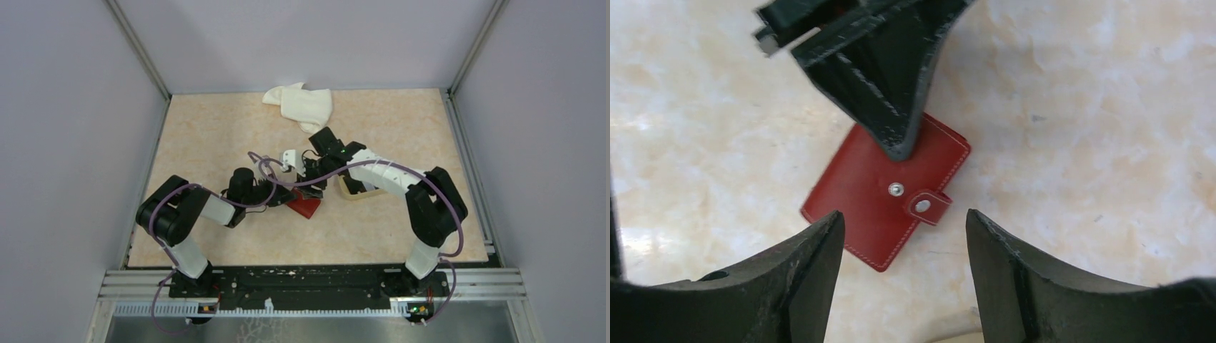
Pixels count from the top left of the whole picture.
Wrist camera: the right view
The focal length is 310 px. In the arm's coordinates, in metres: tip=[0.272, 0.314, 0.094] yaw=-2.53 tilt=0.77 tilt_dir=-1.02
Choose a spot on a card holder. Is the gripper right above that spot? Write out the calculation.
Card holder: pixel (861, 193)
Going straight down, the gripper lands at: (901, 195)
Offset right in the image: about -0.026 m
Offset up in the image: about 0.001 m
Image right, in the arm's axes = (cos(yaw), sin(yaw)) = (cos(-2.53), sin(-2.53)) = (-0.819, -0.574)
Image up, in the arm's axes = (-sin(yaw), cos(yaw)) = (0.574, -0.819)
Move = offset right * image right + offset up * image up = -0.026 * (-0.819, -0.574) + 0.001 * (0.574, -0.819) = (0.022, 0.014) m
New position = tip + move = (0.272, 0.314) + (0.022, 0.014) = (0.294, 0.328) m
Length of the move = sqrt(0.022^2 + 0.014^2) = 0.026 m
Lined up (within 0.02 m)? 0.026 >= 0.02, so no
